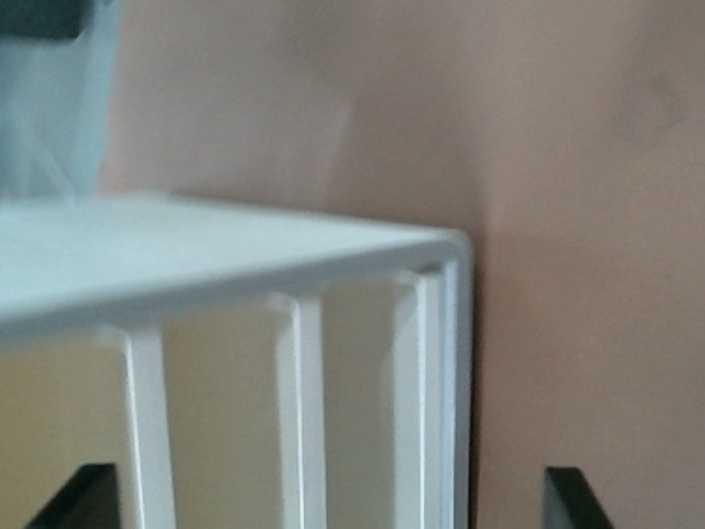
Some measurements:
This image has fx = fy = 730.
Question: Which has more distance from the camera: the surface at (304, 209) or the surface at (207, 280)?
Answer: surface at (304, 209)

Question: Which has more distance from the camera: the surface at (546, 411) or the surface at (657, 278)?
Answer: surface at (546, 411)

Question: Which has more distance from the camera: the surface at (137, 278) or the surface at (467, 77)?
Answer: surface at (467, 77)

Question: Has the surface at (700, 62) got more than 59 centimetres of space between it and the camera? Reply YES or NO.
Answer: NO

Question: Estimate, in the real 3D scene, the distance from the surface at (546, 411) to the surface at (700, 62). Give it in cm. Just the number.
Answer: 15.7

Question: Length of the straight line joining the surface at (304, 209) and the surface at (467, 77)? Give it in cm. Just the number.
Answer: 15.1

